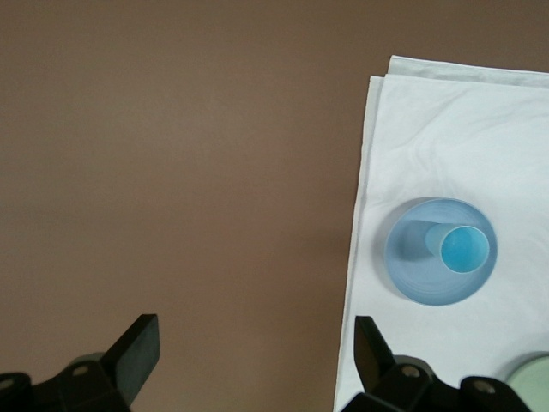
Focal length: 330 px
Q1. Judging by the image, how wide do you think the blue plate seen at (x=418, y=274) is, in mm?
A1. about 200 mm

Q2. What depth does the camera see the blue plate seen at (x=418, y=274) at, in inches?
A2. about 23.7 in

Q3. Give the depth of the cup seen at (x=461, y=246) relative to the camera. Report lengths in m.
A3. about 0.552 m

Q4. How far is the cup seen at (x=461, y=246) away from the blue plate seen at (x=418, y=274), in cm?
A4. about 9.1 cm

